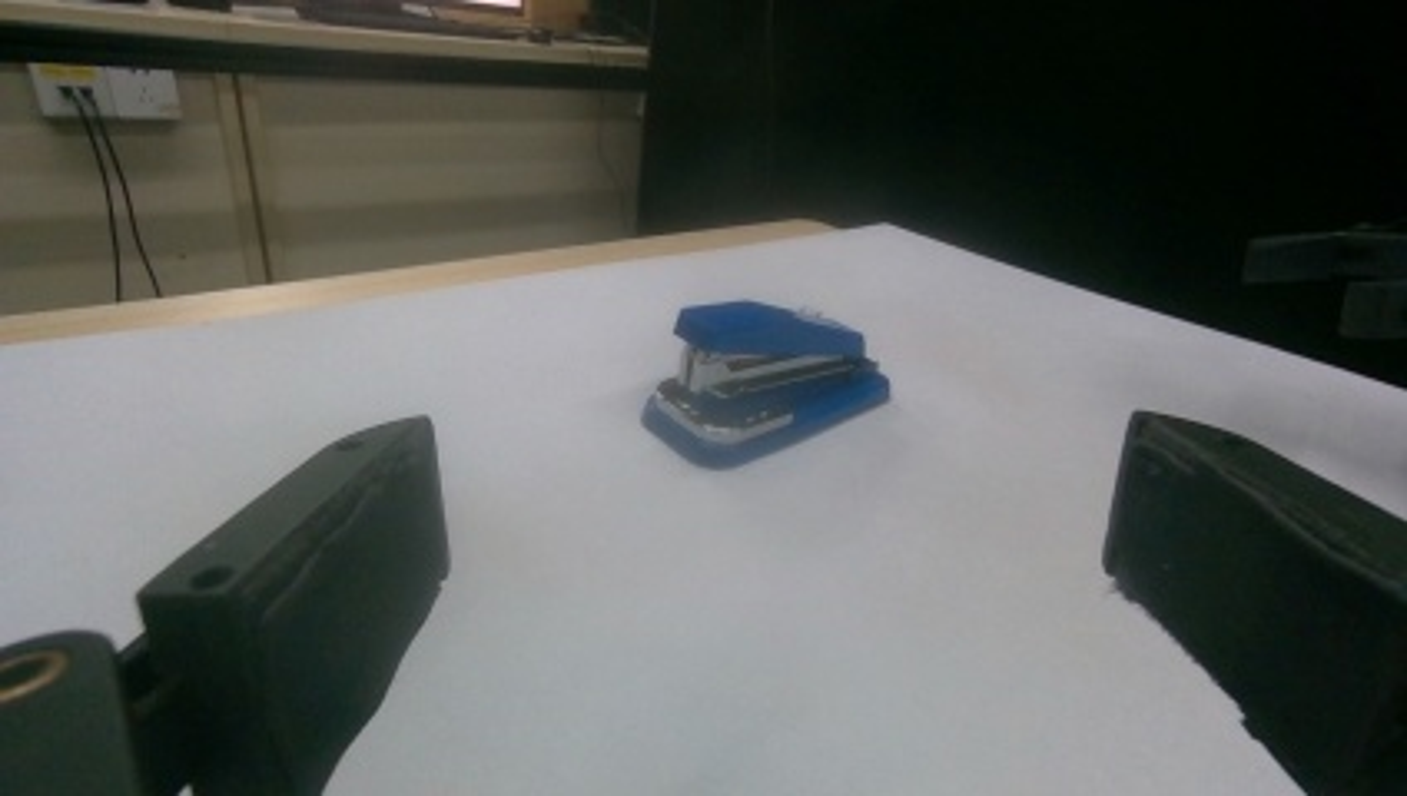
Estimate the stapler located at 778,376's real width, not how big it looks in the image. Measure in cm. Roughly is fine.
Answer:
6 centimetres
